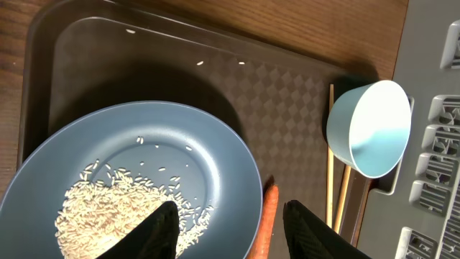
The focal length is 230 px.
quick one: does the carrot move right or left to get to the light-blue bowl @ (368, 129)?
Right
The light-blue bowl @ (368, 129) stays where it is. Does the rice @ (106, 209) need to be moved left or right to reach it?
Right
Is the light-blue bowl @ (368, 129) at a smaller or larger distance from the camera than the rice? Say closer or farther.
Farther
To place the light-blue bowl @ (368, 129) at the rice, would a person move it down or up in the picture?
Down
